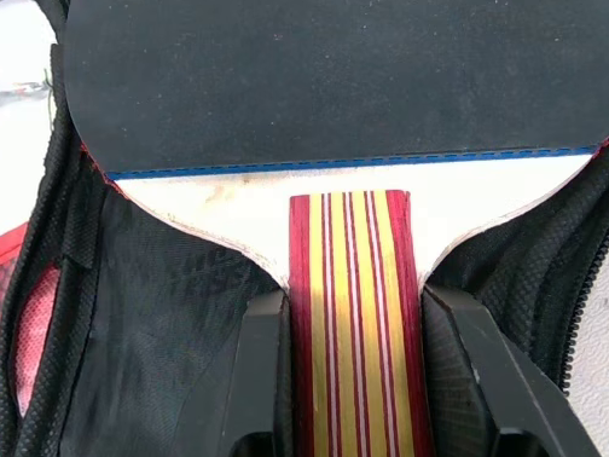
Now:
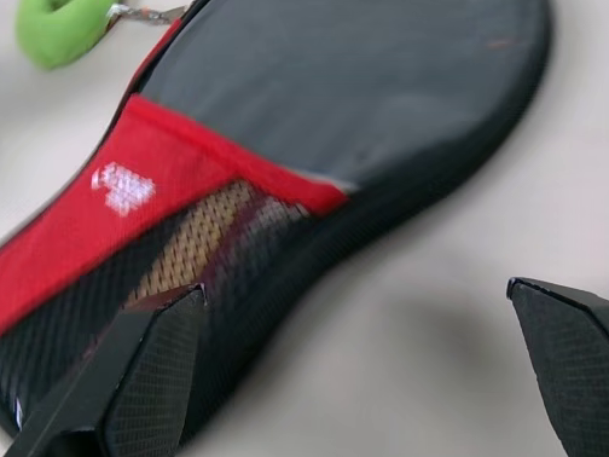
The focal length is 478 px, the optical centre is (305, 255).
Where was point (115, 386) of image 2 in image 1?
on the gripper
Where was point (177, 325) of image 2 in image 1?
on the gripper
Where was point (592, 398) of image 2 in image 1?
on the gripper
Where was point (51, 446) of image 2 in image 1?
on the gripper
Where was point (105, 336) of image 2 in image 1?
on the gripper
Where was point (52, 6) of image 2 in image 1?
out of view
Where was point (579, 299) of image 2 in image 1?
on the gripper
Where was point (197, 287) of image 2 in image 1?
on the gripper
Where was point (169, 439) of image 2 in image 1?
on the gripper
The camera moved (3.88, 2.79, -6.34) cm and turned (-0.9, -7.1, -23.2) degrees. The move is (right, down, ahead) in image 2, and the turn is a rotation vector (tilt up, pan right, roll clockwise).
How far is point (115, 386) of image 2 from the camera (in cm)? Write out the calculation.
Match in image 1: it moves with the camera, so can't triangulate
Depth by eye ≈ 6.3 cm
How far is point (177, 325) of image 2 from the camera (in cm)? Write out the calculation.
Match in image 1: it moves with the camera, so can't triangulate
Depth by eye ≈ 8.6 cm
